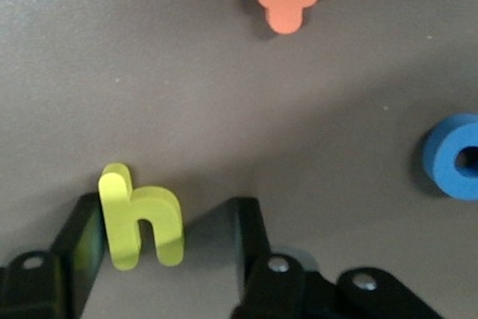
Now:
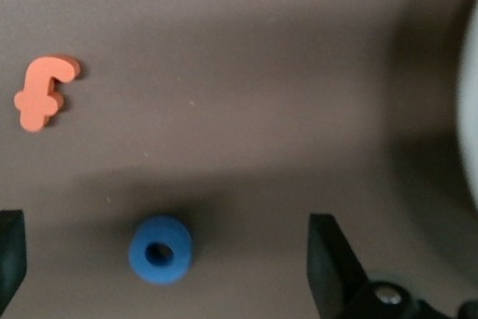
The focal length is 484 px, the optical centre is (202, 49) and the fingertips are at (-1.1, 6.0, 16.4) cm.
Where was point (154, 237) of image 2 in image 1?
[465, 139]
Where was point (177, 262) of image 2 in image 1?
out of view
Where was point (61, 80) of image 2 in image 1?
out of view
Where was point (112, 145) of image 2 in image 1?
[385, 33]
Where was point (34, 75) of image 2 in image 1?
out of view
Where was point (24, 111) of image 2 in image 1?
[273, 7]
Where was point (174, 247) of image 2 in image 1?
out of view
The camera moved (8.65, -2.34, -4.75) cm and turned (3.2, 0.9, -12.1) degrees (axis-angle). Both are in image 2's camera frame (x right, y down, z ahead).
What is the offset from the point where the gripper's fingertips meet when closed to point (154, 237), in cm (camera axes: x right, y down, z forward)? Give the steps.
Match in image 1: (465, 139)
Lens distortion: small
With the camera's turn undone = (465, 139) rotated by (-3.2, -0.9, 12.1) degrees = (432, 219)
Disparity in x = 432 − 154 = 278 px
Pixels from centre = 432 − 202 = 230 px
Depth = (focal length × move right − pixels from centre × move ahead) / disparity = (484 × 8.65 − 230 × (-4.75)) / 278 = (4186.6 − (-1092.5)) / 278 = 5279.1 / 278 = 19.0 cm
Right of the camera = (x − centre x) × depth / focal length = (154 − 202) × 19.0 / 484 = -1.9 cm
Down from the camera = (y − centre y) × depth / focal length = (237 − 49) × 19.0 / 484 = 7.4 cm
From the fingertips = (right, down, depth) − fingertips = (-1.9, 7.4, 19.0) − (-1.1, 6.0, 16.4) = (-0.8, 1.4, 2.6) cm
Between the fingers? no
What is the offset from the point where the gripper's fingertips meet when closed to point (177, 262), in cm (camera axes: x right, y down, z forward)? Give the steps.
Match in image 1: out of view, so can't triangulate
Depth ≈ 19.0 cm
Right of the camera = (x − centre x) × depth / focal length = (177 − 202) × 19.0 / 484 = -1.0 cm
Down from the camera = (y − centre y) × depth / focal length = (262 − 49) × 19.0 / 484 = 8.4 cm
From the fingertips = (right, down, depth) − fingertips = (-1.0, 8.4, 19.0) − (-1.1, 6.0, 16.4) = (0.1, 2.4, 2.6) cm
Between the fingers? no
